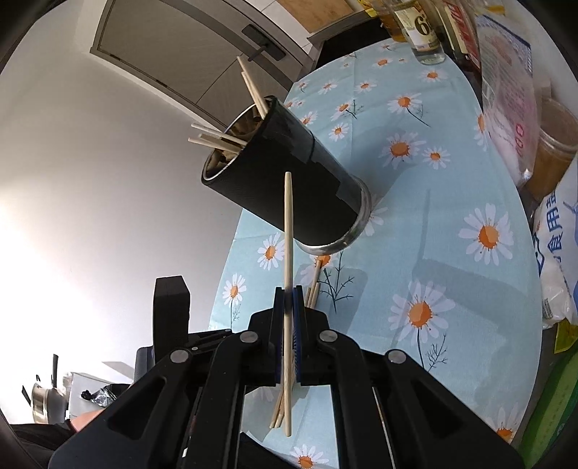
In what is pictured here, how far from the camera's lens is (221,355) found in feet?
0.216

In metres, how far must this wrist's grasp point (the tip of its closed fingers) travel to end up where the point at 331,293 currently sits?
0.123

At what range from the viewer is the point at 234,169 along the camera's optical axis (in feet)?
0.529

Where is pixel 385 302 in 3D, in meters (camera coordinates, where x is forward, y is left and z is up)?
(0.193, -0.095, -0.061)

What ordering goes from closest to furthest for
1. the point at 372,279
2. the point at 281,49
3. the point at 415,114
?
the point at 372,279 < the point at 415,114 < the point at 281,49

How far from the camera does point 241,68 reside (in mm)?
1005

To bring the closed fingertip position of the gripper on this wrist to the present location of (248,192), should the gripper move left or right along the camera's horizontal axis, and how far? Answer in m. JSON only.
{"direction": "left", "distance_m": 0.034}

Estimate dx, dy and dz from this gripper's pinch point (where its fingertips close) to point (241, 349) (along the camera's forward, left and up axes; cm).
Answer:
(-5.9, 1.7, -0.2)

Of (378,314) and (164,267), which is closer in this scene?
(378,314)

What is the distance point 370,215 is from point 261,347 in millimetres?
212

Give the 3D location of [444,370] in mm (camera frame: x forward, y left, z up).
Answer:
(125, -132, -110)

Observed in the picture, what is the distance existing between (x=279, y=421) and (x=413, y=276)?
0.748 feet

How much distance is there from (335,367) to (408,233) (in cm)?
18.2

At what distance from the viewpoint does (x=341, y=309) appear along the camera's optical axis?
22.4 cm

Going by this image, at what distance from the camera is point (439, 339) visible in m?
0.142

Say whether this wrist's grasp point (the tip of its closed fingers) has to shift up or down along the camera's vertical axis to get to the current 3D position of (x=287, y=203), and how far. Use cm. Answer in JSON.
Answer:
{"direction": "up", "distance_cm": 5.8}

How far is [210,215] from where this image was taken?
1.520 meters

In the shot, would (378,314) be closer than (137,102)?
Yes

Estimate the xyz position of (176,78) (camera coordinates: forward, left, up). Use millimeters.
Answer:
(1062, 744, 1085)

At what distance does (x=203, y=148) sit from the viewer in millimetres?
1485

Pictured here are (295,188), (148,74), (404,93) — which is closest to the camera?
(295,188)

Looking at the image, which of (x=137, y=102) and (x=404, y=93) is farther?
(x=137, y=102)

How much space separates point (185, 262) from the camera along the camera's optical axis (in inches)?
53.32

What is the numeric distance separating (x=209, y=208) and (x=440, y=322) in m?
1.561

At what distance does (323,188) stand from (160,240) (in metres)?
1.330

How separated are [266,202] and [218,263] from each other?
1442 millimetres

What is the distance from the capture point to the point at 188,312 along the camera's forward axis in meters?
0.145
